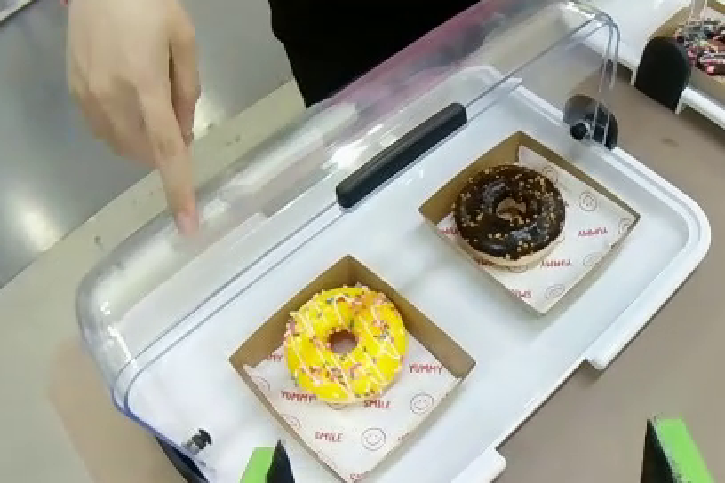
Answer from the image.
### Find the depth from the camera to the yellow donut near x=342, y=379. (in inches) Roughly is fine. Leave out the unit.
18

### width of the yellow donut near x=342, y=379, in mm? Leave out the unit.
90

